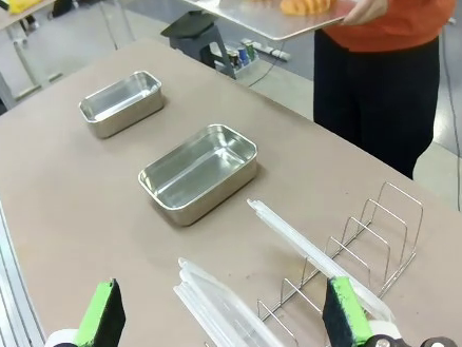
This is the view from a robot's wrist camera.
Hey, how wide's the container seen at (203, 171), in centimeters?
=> 18.7
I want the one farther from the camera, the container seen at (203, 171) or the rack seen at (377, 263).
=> container
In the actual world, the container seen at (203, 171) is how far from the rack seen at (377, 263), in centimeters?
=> 33.7
